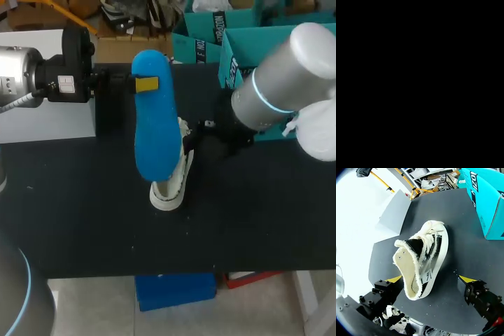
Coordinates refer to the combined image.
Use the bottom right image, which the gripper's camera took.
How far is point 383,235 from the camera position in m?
0.394

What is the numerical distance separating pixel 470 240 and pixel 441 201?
0.257 m

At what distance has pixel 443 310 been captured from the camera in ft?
0.548

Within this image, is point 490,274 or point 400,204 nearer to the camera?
point 490,274

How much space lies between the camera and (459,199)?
0.785 feet

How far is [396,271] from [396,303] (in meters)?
0.169

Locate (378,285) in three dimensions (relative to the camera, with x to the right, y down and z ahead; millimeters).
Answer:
(-50, 38, 70)

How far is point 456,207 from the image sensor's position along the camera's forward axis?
239mm

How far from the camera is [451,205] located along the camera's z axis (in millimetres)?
253

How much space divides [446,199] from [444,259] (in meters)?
0.300

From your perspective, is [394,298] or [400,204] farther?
[400,204]

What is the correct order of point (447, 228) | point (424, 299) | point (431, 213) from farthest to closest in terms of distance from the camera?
point (431, 213) → point (447, 228) → point (424, 299)

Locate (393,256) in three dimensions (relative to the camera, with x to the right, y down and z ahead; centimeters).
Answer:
(-7.3, 1.3, 19.5)

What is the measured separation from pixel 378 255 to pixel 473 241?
55.7cm

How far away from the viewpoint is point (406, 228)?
369 mm

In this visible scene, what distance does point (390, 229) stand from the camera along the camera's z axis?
33.1cm

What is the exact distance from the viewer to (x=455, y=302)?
0.520 feet
